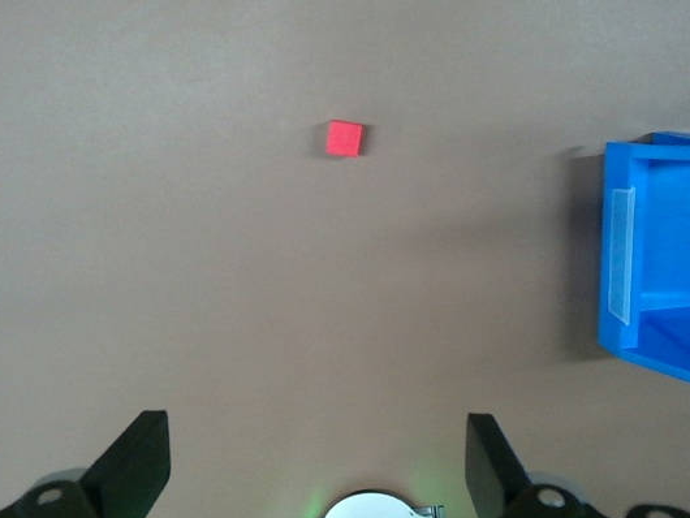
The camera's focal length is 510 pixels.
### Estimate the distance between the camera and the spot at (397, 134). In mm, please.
Approximately 575mm

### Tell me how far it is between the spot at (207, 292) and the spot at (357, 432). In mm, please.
Approximately 276mm

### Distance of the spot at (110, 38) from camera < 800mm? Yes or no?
Yes

